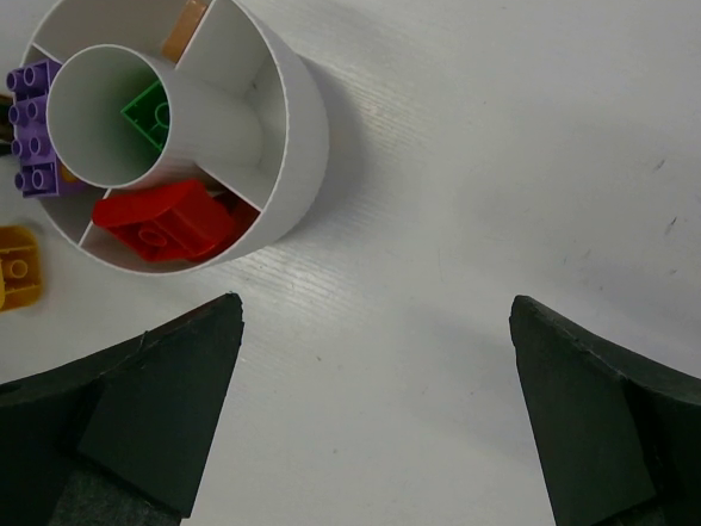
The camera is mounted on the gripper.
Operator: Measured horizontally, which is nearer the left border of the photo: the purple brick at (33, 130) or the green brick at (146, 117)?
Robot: the purple brick
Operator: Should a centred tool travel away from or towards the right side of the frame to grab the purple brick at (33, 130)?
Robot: away from
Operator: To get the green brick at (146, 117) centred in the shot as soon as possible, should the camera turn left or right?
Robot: left
